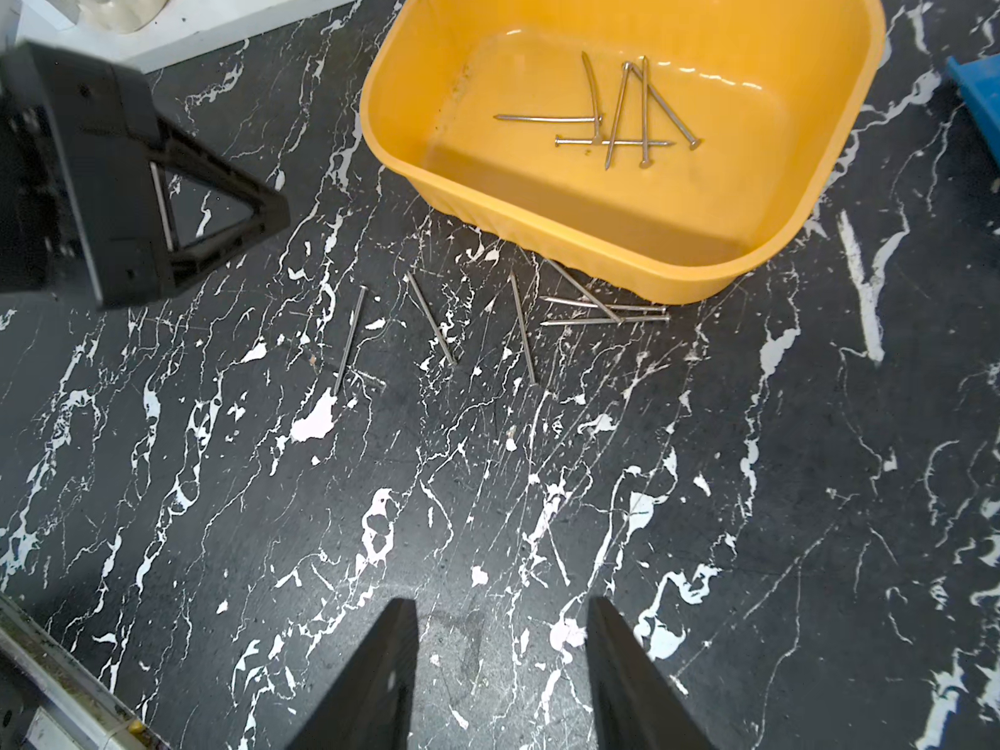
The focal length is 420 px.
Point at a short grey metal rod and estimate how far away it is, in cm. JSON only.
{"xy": [411, 279], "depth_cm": 29.6}
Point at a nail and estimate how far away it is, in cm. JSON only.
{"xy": [608, 315], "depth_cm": 25.8}
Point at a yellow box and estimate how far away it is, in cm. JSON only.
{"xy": [763, 66], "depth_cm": 24.3}
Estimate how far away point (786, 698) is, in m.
0.201
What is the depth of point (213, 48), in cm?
39.2
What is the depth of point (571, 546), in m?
0.237
